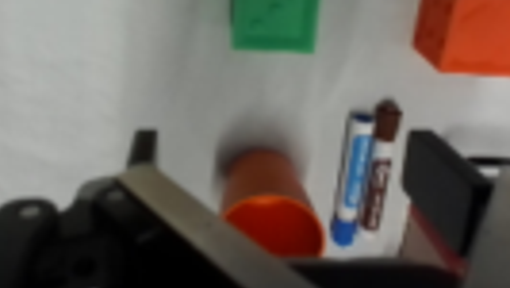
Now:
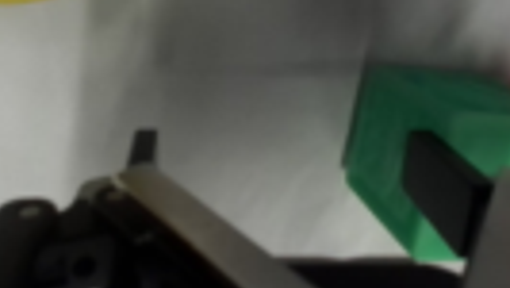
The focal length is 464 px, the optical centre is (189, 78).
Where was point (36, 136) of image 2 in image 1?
[170, 27]
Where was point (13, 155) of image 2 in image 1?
[157, 40]
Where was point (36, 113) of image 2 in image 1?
[170, 13]
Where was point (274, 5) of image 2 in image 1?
out of view
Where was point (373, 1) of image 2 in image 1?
out of view
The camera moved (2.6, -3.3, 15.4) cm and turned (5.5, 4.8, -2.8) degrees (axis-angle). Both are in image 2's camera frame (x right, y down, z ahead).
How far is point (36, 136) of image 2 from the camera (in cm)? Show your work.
Match in image 1: (170, 27)
Lens distortion: small
Without the rotation = (170, 27) rotated by (-5.5, -4.8, 2.8) degrees = (132, 70)
Parallax in x = 132 - 36 = 96 px
Pixels from centre = 132 - 189 = -57 px
Depth = (focal length * move right - pixels from centre * move ahead) / parallax = (464 * 2.6 - (-57) * 15.4) / 96 = (1206.4 - (-877.8)) / 96 = 2084.2 / 96 = 21.7 cm
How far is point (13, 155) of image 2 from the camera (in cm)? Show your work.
Match in image 1: (157, 40)
Lens distortion: small
Without the rotation = (157, 40) rotated by (-5.5, -4.8, 2.8) degrees = (119, 82)
Parallax in x = 119 - 13 = 106 px
Pixels from centre = 119 - 189 = -70 px
Depth = (focal length * move right - pixels from centre * move ahead) / parallax = (464 * 2.6 - (-70) * 15.4) / 106 = (1206.4 - (-1078)) / 106 = 2284.4 / 106 = 21.6 cm
